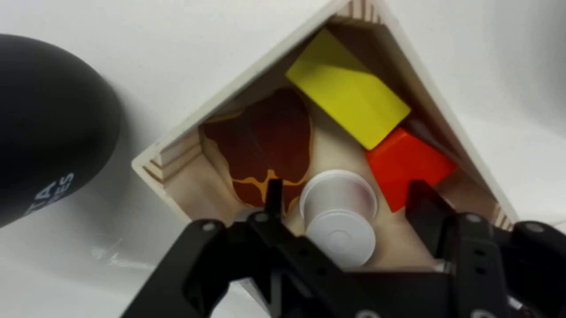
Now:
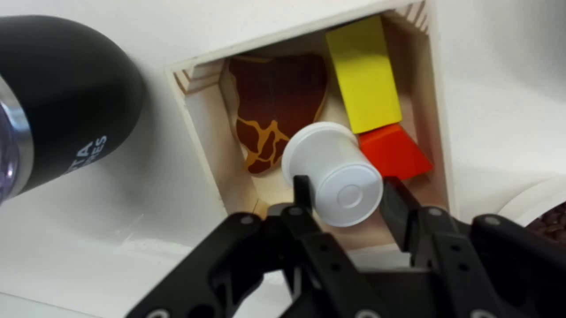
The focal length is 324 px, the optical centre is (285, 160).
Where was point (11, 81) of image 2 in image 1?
out of view
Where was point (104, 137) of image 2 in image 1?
[71, 174]
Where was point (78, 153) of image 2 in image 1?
[37, 196]
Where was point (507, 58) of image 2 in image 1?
[516, 93]
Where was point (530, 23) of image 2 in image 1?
[540, 58]
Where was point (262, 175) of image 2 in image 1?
hidden
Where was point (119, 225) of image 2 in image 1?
[89, 263]
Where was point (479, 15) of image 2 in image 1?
[487, 48]
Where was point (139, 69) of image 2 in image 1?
[116, 94]
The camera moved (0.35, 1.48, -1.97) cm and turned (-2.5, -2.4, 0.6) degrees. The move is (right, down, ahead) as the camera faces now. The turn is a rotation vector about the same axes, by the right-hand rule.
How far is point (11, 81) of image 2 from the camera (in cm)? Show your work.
Match in image 1: out of view, so can't triangulate
Depth ~ 13.5 cm
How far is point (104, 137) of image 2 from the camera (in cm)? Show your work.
Match in image 1: (71, 174)
Lens distortion: small
With the camera's turn undone = (71, 174) rotated by (2.5, 2.4, -0.6) degrees = (90, 162)
Parallax in y = 162 - 137 = 25 px
Pixels from centre = 162 - 160 = 2 px
Depth = (focal length * move down - pixels from centre * move ahead) / parallax = (324 * 1.48 - 2 * (-1.97)) / 25 = (479.52 - (-3.94)) / 25 = 483.46 / 25 = 19.3 cm
